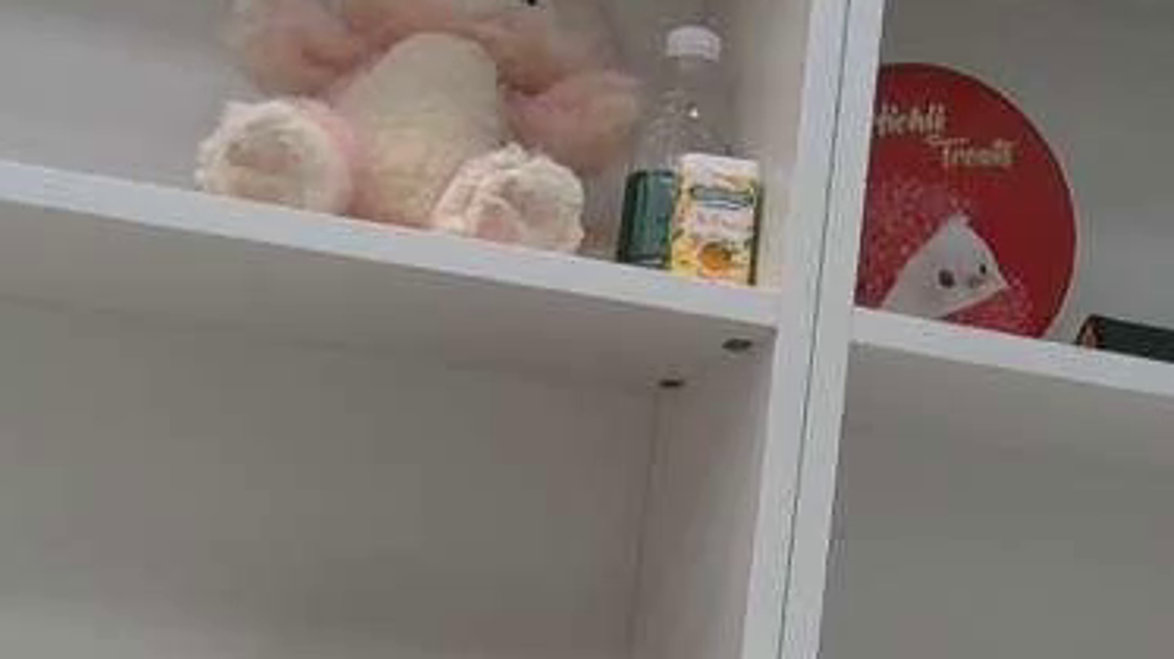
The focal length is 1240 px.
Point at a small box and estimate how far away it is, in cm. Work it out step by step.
Location: (710, 243)
Edges: (674, 215), (758, 223)
Size in the image = √((758 − 674)² + (223 − 215)²) = 84 px
Physical size ≈ 4.5 cm
Distance = focal length × physical size ÷ size in the image = 1240 × 4.5 ÷ 84 = 66.4 cm
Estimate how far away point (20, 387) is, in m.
0.759
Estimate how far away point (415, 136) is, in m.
0.670
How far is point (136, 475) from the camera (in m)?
0.767
